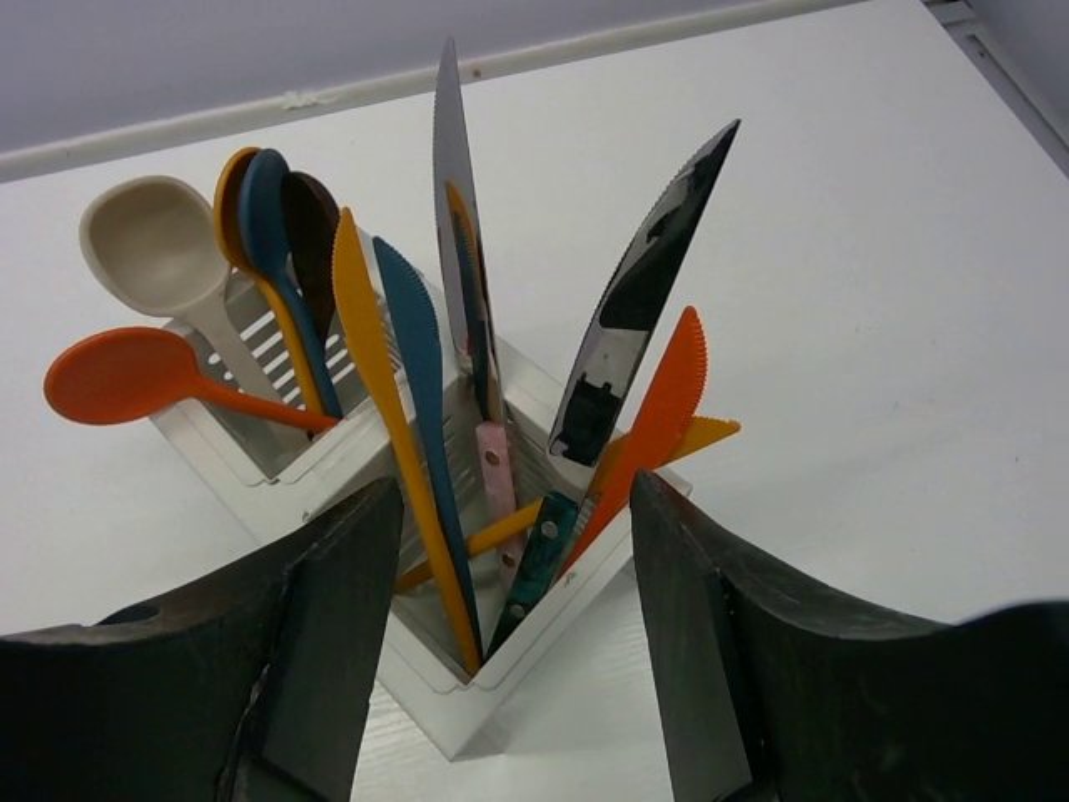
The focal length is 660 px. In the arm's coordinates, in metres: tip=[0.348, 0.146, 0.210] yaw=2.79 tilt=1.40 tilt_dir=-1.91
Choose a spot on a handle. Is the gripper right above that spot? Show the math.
Handle: at (552, 533)
Where the gripper would land: (548, 590)
Offset right in the image ≈ 0.003 m
Offset up in the image ≈ 0.014 m
Image right, in the arm's axes = (cos(yaw), sin(yaw)) = (cos(2.79), sin(2.79)) = (-0.939, 0.344)
Image up, in the arm's axes = (-sin(yaw), cos(yaw)) = (-0.344, -0.939)
Move = offset right * image right + offset up * image up = 0.003 * (-0.939, 0.344) + 0.014 * (-0.344, -0.939) = (-0.008, -0.012) m
Goal = tip + move = (0.348, 0.146) + (-0.008, -0.012) = (0.340, 0.134) m
Distance to move = sqrt((-0.008)^2 + (-0.012)^2) = 0.014 m
Lined up (within 0.02 m)? 0.014 < 0.02, so yes
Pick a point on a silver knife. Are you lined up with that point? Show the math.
Silver knife: at (628, 309)
Where the gripper would land: (548, 590)
Offset right in the image ≈ 0.030 m
Offset up in the image ≈ 0.047 m
Image right, in the arm's axes = (cos(yaw), sin(yaw)) = (cos(2.79), sin(2.79)) = (-0.939, 0.344)
Image up, in the arm's axes = (-sin(yaw), cos(yaw)) = (-0.344, -0.939)
Move = offset right * image right + offset up * image up = 0.030 * (-0.939, 0.344) + 0.047 * (-0.344, -0.939) = (-0.044, -0.034) m
Goal = tip + move = (0.348, 0.146) + (-0.044, -0.034) = (0.304, 0.112) m
Distance to move = sqrt((-0.044)^2 + (-0.034)^2) = 0.056 m
Lined up (within 0.02 m)? 0.056 >= 0.02, so no
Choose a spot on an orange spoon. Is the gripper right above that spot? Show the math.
Orange spoon: at (124, 375)
Where the gripper would land: (548, 590)
Offset right in the image ≈ -0.128 m
Offset up in the image ≈ 0.056 m
Image right, in the arm's axes = (cos(yaw), sin(yaw)) = (cos(2.79), sin(2.79)) = (-0.939, 0.344)
Image up, in the arm's axes = (-sin(yaw), cos(yaw)) = (-0.344, -0.939)
Move = offset right * image right + offset up * image up = -0.128 * (-0.939, 0.344) + 0.056 * (-0.344, -0.939) = (0.101, -0.097) m
Goal = tip + move = (0.348, 0.146) + (0.101, -0.097) = (0.449, 0.049) m
Distance to move = sqrt(0.101^2 + (-0.097)^2) = 0.140 m
Lined up (within 0.02 m)? 0.140 >= 0.02, so no
